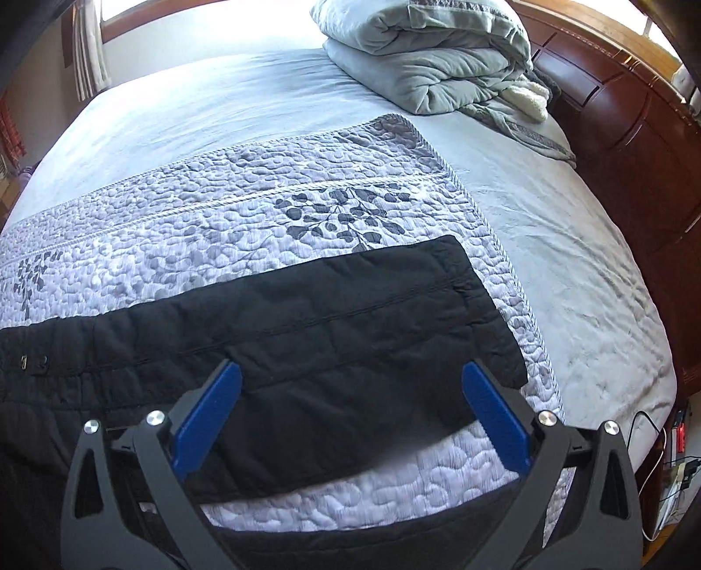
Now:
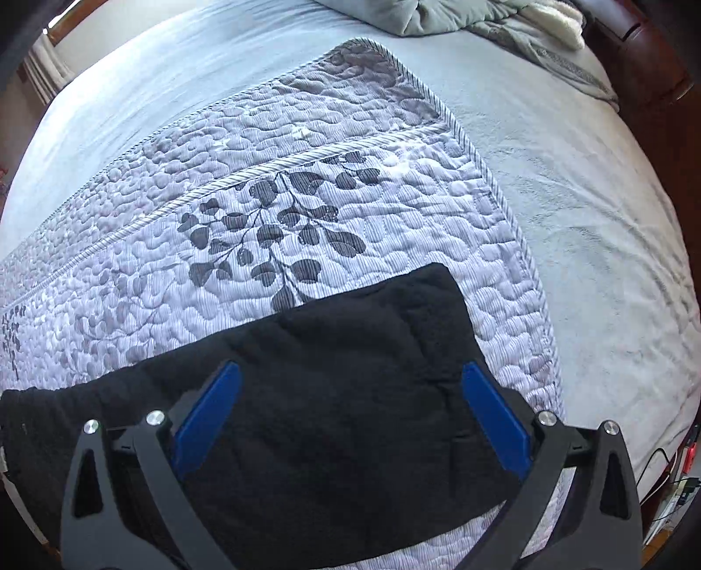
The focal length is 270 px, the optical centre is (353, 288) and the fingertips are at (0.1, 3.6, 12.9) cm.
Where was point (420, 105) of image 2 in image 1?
[431, 161]
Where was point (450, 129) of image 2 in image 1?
[449, 175]
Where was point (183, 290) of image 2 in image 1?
[281, 240]
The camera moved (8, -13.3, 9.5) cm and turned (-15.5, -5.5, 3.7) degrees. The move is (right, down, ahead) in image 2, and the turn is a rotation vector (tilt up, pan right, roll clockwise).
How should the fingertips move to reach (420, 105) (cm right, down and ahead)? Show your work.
Match in image 1: (431, 161)
Lens distortion: too large to triangulate
Depth by eye ≈ 22.6 cm
Right of the camera ≈ 6.9 cm
Down from the camera ≈ -18.9 cm
Offset = (right, down, depth) - fingertips = (6.9, -18.9, 22.6) - (0.1, 3.6, 12.9) = (6.8, -22.5, 9.7) cm
Between the fingers? no
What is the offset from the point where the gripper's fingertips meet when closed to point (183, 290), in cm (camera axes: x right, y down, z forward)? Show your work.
Match in image 1: (281, 240)
Lens distortion: large, but it has little effect on this depth
Without the rotation = (281, 240) rotated by (15.5, 5.5, -3.7) degrees = (298, 165)
Parallax in y = 165 - 290 = -125 px
Pixels from centre = 165 - 288 = -123 px
Depth = (focal length * move down - pixels from centre * move ahead) / parallax = (270 * (-13.3) - (-123) * 9.5) / (-125) = (-3591 - (-1168.5)) / (-125) = -2422.5 / (-125) = 19.4 cm
Right of the camera ≈ -14.3 cm
Down from the camera ≈ 0.1 cm
Offset = (right, down, depth) - fingertips = (-14.3, 0.1, 19.4) - (0.1, 3.6, 12.9) = (-14.4, -3.5, 6.5) cm
Between the fingers? no
